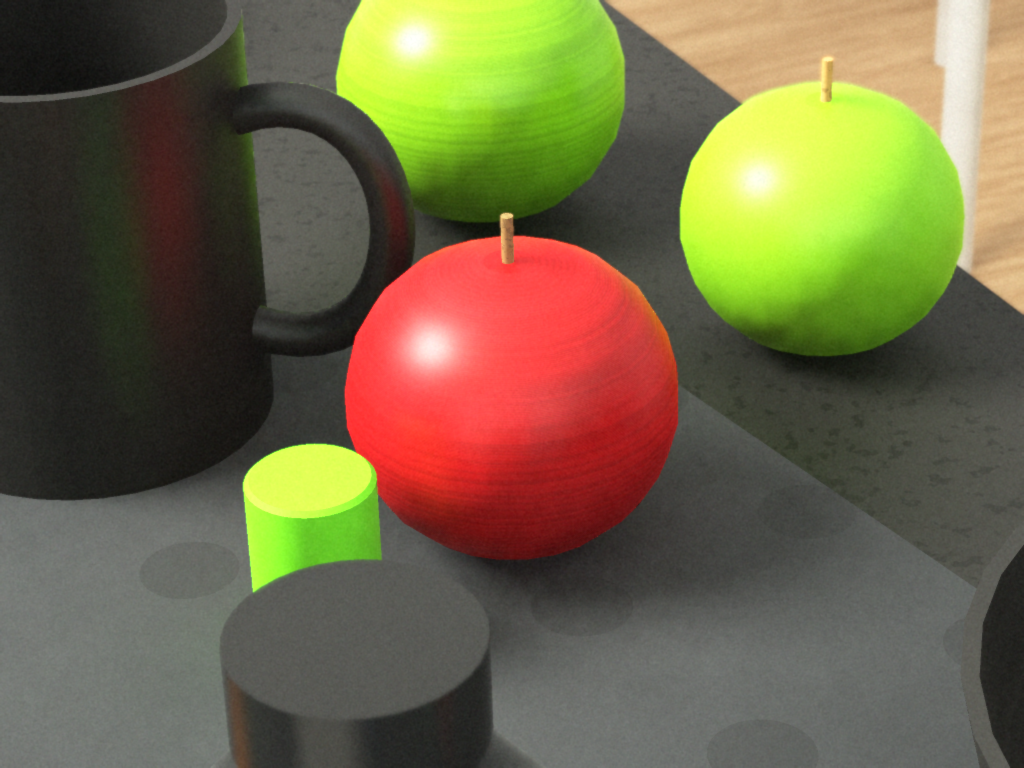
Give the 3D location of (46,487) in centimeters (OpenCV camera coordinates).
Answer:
(-10.1, 2.2, 57.8)

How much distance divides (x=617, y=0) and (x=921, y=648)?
1962 mm

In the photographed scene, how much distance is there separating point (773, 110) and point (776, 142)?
0.01 metres

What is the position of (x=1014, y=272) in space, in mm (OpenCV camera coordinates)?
(373, -83, 1979)

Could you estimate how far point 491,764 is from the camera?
0.995 ft

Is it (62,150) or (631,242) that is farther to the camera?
(631,242)

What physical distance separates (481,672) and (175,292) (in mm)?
284

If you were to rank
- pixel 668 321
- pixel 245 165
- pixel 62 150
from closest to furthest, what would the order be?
pixel 62 150
pixel 245 165
pixel 668 321

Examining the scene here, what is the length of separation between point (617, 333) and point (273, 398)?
0.12 metres

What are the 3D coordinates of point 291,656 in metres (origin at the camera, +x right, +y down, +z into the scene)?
(-0.024, 0.030, 0.293)

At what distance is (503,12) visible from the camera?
0.65 metres

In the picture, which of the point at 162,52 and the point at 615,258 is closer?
the point at 162,52

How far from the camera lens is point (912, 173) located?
1.945ft

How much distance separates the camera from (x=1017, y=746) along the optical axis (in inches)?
17.43

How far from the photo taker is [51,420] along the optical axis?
569mm

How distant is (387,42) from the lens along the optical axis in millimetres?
653

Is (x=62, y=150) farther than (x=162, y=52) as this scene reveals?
No

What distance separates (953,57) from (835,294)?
1.34m

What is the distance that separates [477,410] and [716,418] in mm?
99

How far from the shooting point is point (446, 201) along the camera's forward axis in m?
0.66

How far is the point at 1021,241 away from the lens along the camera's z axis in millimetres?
2021

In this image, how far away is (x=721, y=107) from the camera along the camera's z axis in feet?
2.44

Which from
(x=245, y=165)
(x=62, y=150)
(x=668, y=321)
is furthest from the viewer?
(x=668, y=321)
